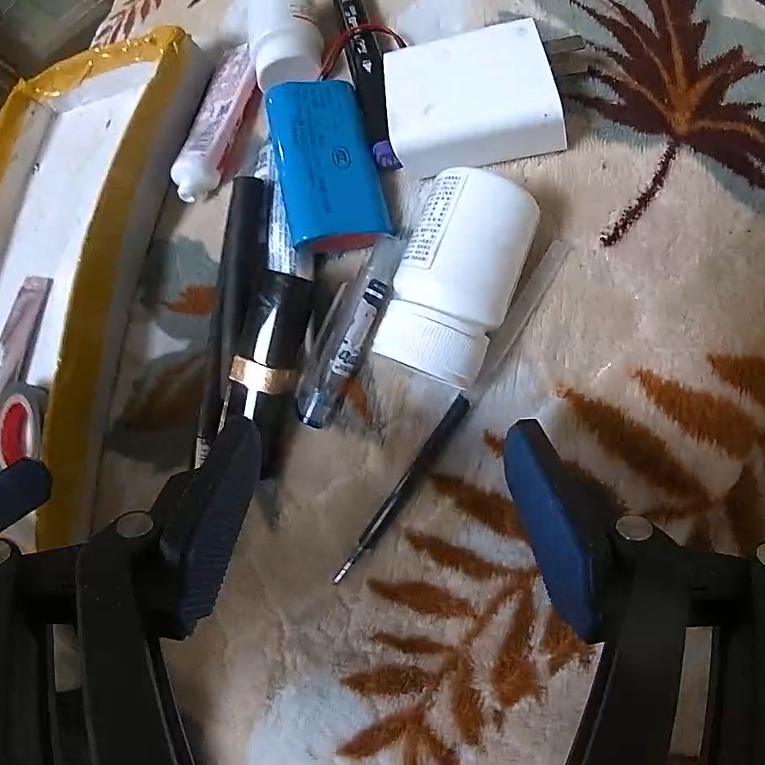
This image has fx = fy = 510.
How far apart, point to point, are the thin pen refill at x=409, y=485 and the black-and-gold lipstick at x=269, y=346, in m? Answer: Approx. 0.062 metres
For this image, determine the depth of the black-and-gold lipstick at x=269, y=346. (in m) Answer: Approx. 0.159 metres
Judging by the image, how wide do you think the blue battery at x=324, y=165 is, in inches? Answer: Approx. 1.4 inches
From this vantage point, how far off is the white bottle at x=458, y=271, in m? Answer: Approx. 0.129 metres
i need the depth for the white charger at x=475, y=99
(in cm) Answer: Approx. 14.6 centimetres
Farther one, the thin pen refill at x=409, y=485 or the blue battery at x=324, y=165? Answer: The blue battery
